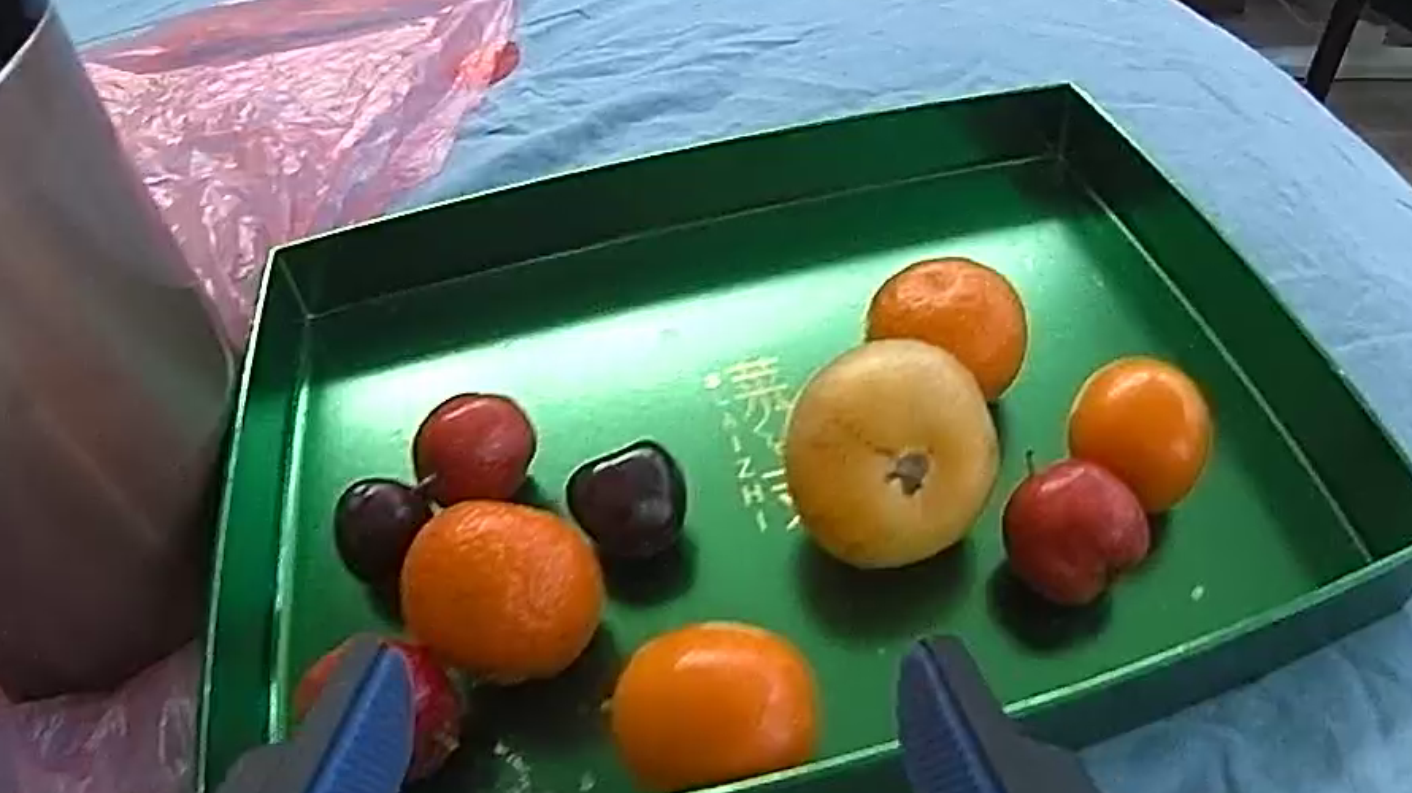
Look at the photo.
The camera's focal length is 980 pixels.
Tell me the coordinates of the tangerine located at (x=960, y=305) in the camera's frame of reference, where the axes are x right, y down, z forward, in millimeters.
(80, -25, 246)
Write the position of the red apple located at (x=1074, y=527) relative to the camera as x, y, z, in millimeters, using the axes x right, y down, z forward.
(95, 29, 205)
